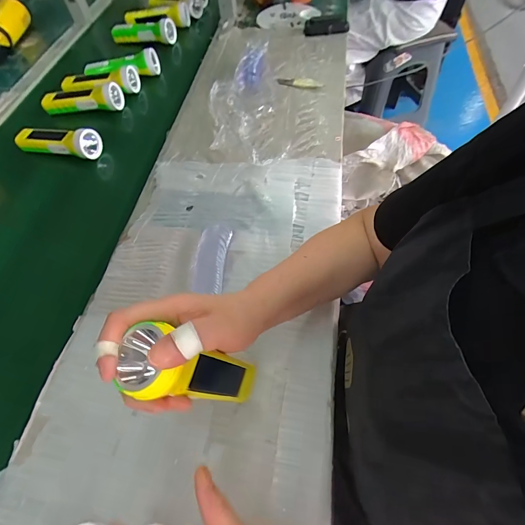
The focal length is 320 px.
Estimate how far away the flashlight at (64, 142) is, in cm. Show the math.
Endpoints: (15, 136), (103, 147)
Real size ≈ 15.4 cm
Size in pixels = √((103 - 15)² + (147 - 136)²) = 89 px
Depth = focal length · real size / size in pixels = 320 · 15.4 / 89 = 55.4 cm
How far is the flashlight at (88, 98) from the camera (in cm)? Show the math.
Endpoints: (41, 100), (124, 96)
Real size ≈ 15.6 cm
Size in pixels = √((124 - 41)² + (100 - 96)²) = 83 px
Depth = focal length · real size / size in pixels = 320 · 15.6 / 83 = 60.1 cm
